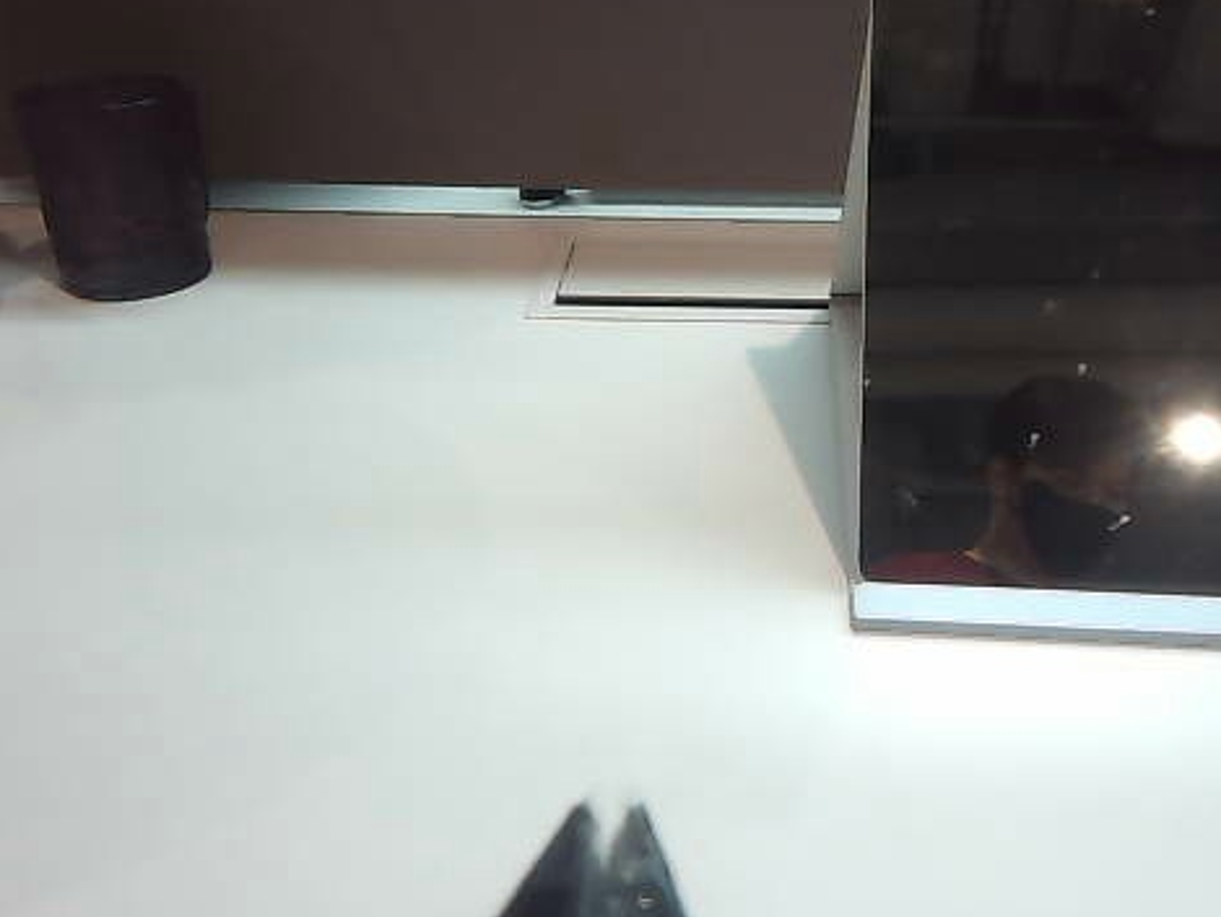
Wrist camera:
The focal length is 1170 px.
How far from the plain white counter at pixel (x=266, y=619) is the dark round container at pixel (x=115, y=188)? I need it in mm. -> The distance is about 310mm.
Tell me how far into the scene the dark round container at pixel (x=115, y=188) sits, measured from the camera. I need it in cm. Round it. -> Roughly 58cm.
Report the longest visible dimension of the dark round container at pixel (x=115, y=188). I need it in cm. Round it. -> It's 11cm long.
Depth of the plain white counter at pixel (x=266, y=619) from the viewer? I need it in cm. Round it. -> 38cm, roughly.
